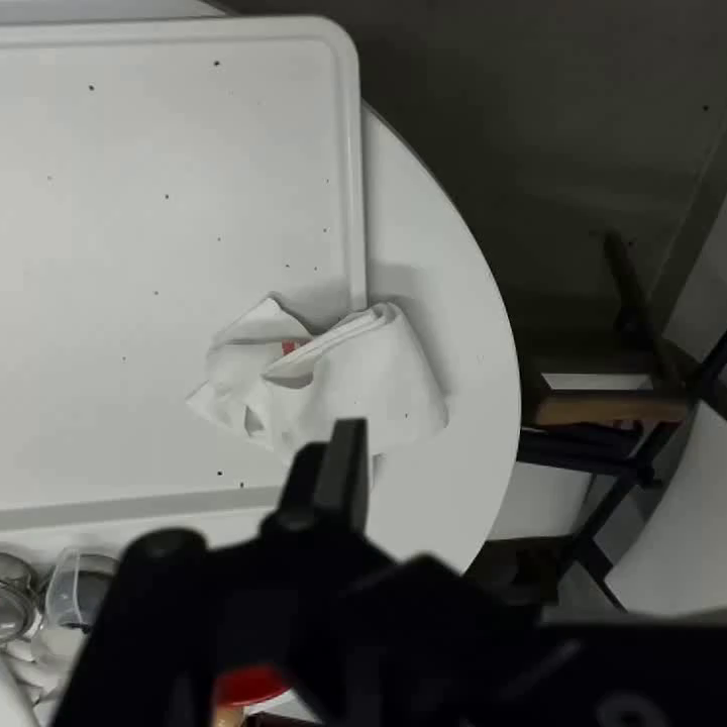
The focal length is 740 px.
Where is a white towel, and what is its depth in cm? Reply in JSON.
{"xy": [294, 382], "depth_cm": 57.4}
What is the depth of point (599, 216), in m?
1.48
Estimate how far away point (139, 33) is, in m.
0.49
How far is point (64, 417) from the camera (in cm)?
65.5
